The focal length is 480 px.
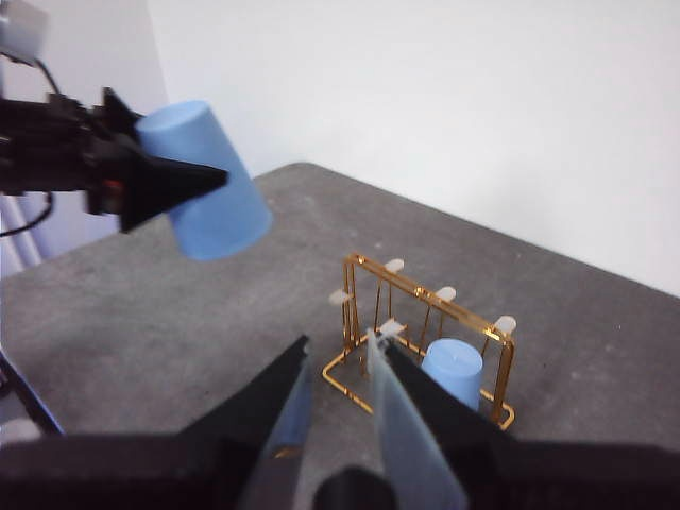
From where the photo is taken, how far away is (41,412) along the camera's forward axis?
0.607m

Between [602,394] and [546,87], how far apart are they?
1.530 feet

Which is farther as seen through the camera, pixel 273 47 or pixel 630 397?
pixel 273 47

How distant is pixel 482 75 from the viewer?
820 mm

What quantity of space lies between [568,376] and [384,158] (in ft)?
1.950

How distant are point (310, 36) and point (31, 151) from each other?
803 mm

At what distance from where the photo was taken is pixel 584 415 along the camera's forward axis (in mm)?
591

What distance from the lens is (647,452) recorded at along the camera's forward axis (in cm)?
5.8

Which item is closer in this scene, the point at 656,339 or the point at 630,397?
the point at 630,397

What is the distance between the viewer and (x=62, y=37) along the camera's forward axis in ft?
3.729

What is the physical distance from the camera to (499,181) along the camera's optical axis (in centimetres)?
89.2

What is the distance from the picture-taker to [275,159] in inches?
51.44

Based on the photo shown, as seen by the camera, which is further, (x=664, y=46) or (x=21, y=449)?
(x=664, y=46)

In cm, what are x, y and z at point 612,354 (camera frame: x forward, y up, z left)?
(67.2, -14.1, -36.8)

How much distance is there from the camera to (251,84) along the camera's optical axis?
122.9cm

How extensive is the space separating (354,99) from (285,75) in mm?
211

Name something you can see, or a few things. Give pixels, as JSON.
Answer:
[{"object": "rack", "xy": [350, 303]}]

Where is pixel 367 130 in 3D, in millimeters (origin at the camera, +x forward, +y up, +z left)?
(1046, 269, -40)
